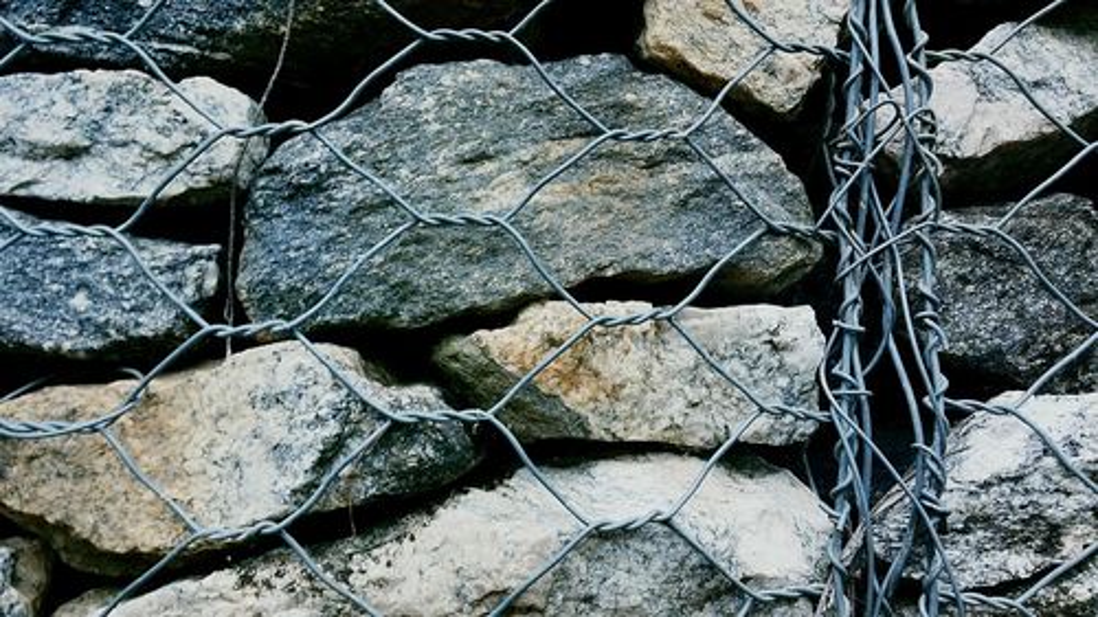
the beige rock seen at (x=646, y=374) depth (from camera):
32.8 inches
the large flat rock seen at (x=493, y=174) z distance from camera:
33.2 inches
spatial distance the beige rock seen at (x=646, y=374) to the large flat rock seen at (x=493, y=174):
4.5 inches
